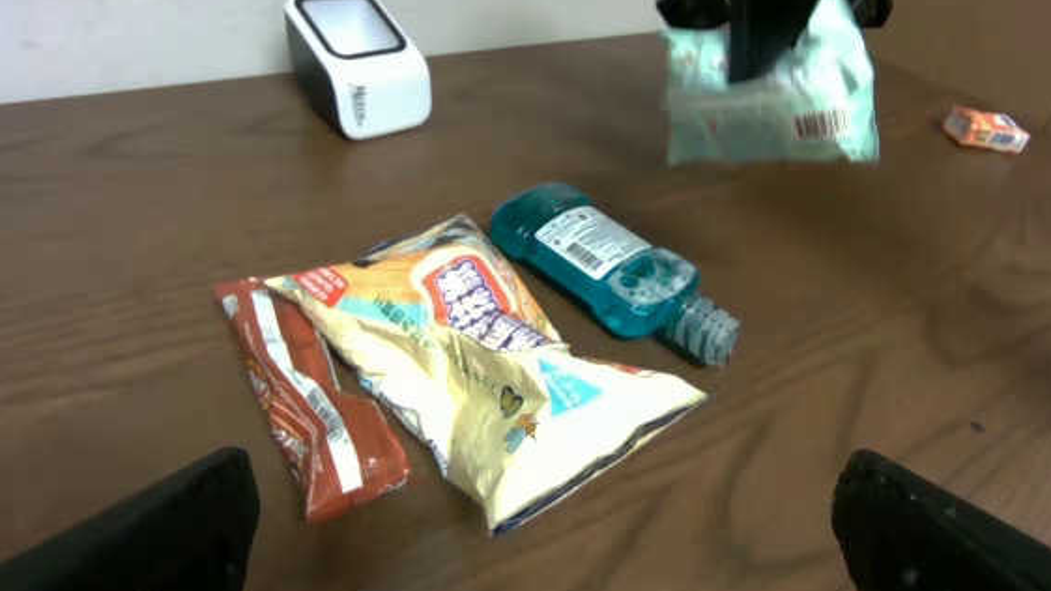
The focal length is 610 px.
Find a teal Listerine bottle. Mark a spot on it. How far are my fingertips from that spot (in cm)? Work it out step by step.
Where the fingertips would meet: at (534, 483), depth ≈ 9.5 cm
Teal Listerine bottle: at (631, 279), depth ≈ 36.7 cm
Ahead = object depth − fingertip depth = 36.7 − 9.5 = 27.2 cm
Right of the fingertips ≈ 5.5 cm
Down from the fingertips ≈ -2.7 cm
Total distance = √(ahead² + right² + down²) = √(27.2² + 5.5² + (-2.7)²) = 27.9 cm
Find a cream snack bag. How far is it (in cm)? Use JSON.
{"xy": [530, 416], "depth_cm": 24.5}
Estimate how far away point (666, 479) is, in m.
0.306
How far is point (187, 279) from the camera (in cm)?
36.7
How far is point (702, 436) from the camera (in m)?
0.330
